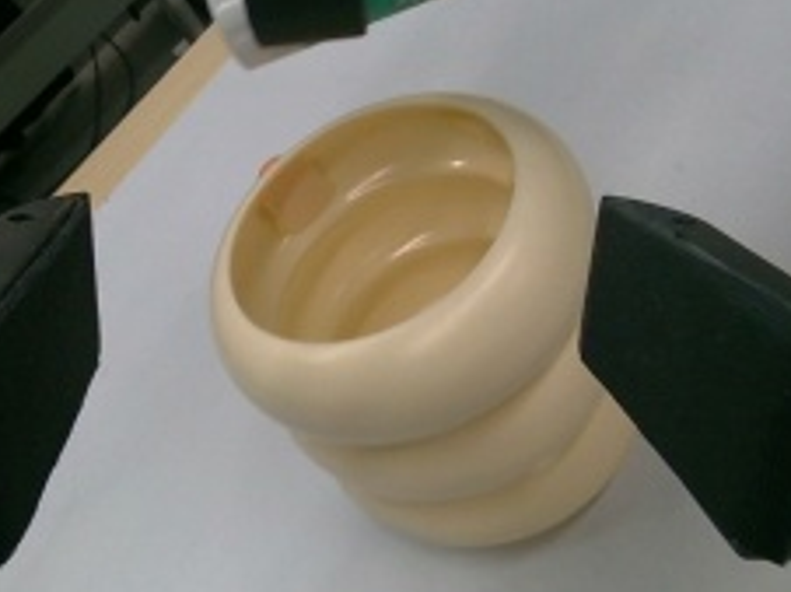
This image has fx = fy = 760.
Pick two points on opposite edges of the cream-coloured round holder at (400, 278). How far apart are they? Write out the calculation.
Physical size ≈ 12.4 cm
Opposite edges: (374, 105), (452, 543)
Size in the image = √((452 - 374)² + (543 - 105)²) = 445 px
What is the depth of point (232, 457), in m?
0.290
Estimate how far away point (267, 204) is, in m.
0.223
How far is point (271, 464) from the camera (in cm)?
27.9
